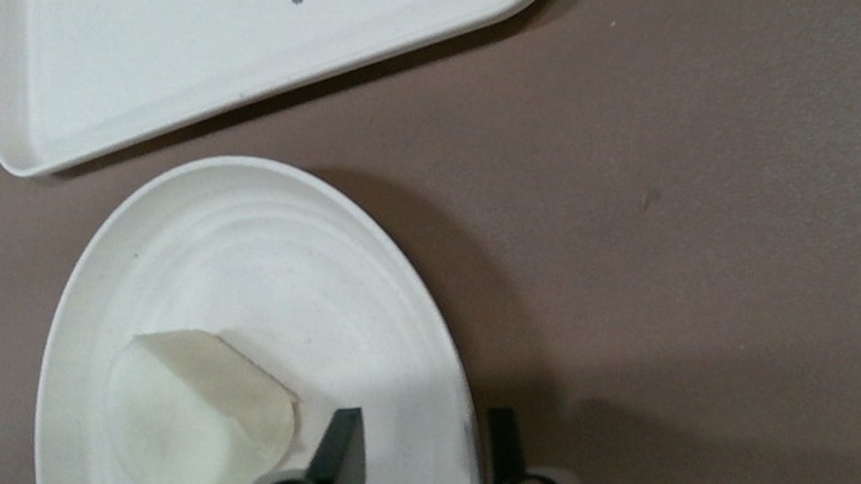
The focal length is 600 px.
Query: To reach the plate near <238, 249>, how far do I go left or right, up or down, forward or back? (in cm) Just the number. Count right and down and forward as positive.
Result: (-7.0, -4.3, 6.0)
